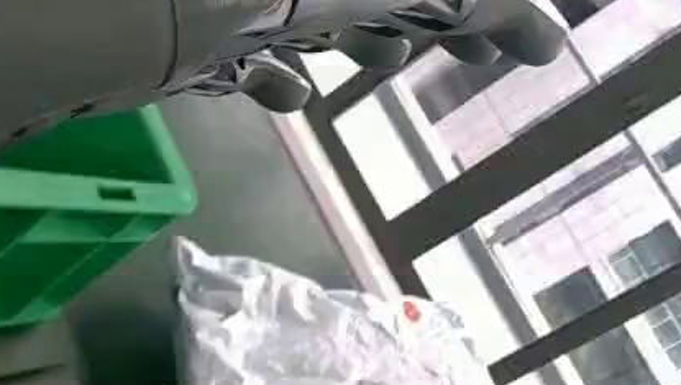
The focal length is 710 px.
- Estimate how far the surface at (217, 289) lies from the surface at (302, 307) in the physical scene. (Unit: inches) Round it. Leave out the unit.
= 2
- What depth does the camera see the surface at (7, 185) at (inches)? Round it. Leave out the unit.
= 10
- From the camera, how far is the surface at (302, 307) (inches)? Round it. Leave out the unit.
= 16
- From where this photo was taken, how far away is the surface at (217, 289) (inches)? Round it. Leave out the unit.
= 15
- Please determine how far apart the surface at (7, 185) and the surface at (182, 295) are. (Unit: inches) Round it. Leave out the unit.
= 6
- Quick sanity check: the surface at (182, 295) more than 20 inches out from the camera?
= No
